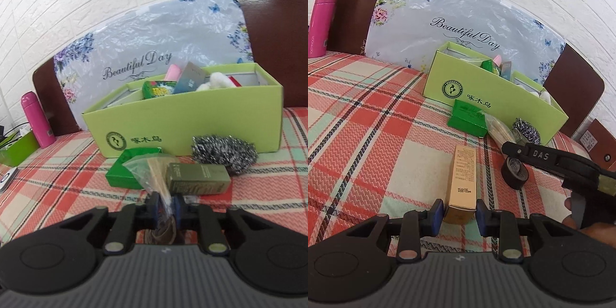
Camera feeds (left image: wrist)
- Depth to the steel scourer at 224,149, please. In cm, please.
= 16.9
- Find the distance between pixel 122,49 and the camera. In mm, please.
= 326
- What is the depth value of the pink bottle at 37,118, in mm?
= 476
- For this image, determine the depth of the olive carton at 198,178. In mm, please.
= 130
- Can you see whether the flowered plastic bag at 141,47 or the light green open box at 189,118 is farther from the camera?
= flowered plastic bag
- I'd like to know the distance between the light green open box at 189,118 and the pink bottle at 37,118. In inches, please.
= 20.1
